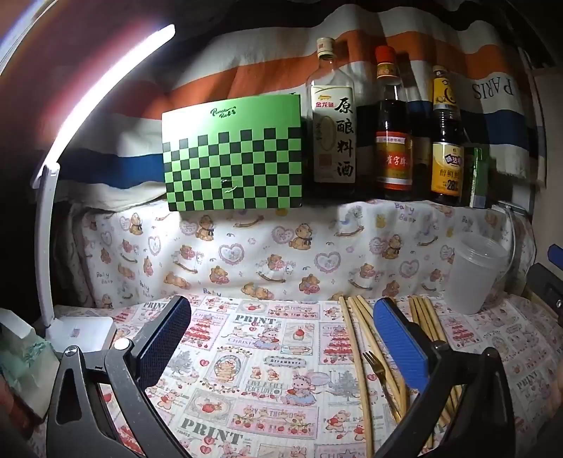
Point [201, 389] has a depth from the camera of 15.8 cm.
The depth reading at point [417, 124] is 27.0 cm.
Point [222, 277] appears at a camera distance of 30.4 cm.
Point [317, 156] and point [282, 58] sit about 20.3 cm from each other.
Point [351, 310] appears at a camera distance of 27.9 cm.
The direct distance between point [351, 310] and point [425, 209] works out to 17.8 cm.
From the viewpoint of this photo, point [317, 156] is 27.5 cm away.
